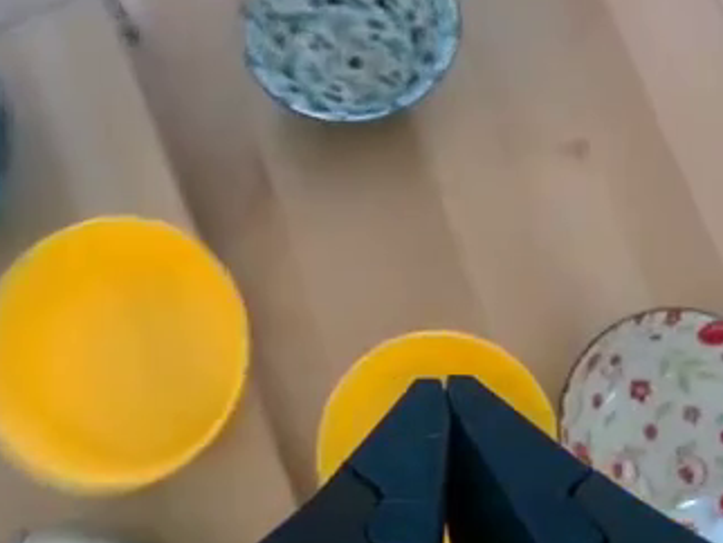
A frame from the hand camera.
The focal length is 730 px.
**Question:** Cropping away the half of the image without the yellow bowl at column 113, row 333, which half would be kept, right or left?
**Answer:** left

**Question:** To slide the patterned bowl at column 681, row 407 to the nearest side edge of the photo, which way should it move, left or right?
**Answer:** right

